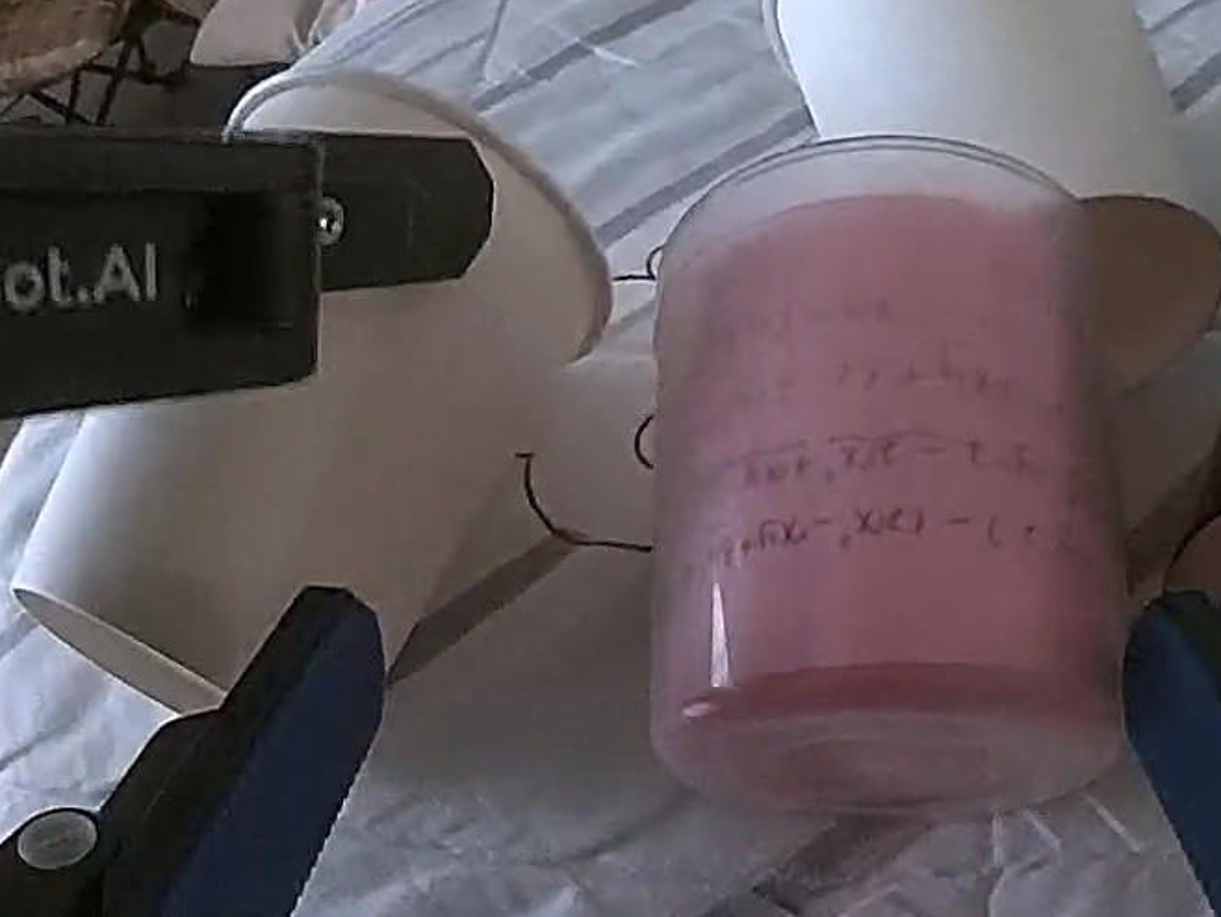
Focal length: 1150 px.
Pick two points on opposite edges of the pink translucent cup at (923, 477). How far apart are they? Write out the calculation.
Real span: about 5.4 cm
Edge pixels: (655, 477), (1112, 477)
Span in the image = 1112 - 655 = 457 px
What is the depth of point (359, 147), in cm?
12.3
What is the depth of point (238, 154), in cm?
7.8
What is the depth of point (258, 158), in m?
0.079
